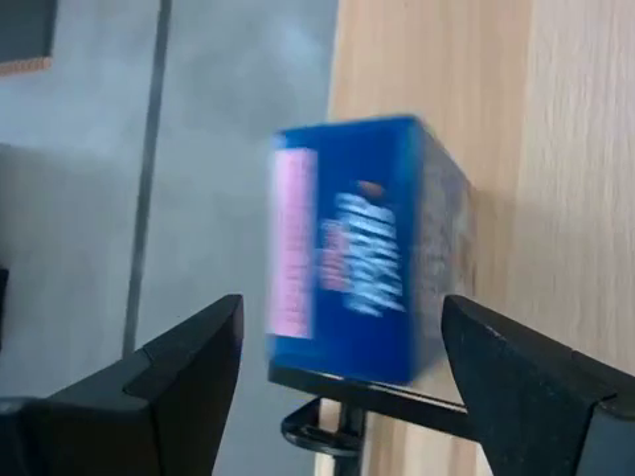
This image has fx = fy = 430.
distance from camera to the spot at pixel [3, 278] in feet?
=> 7 feet
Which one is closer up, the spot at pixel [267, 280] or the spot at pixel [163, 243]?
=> the spot at pixel [267, 280]
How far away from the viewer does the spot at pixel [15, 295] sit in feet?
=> 7 feet
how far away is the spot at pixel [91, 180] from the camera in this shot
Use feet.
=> 6 feet
